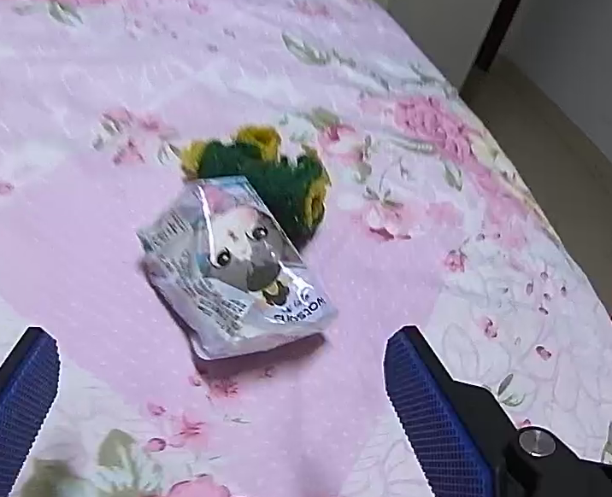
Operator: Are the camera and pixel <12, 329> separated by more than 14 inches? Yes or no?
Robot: no
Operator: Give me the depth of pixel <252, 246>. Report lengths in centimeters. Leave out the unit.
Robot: 19.7
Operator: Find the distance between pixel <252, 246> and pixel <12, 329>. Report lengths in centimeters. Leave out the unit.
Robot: 9.5
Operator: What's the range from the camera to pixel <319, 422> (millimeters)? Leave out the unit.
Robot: 185
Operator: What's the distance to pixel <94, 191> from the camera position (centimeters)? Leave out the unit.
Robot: 22.5
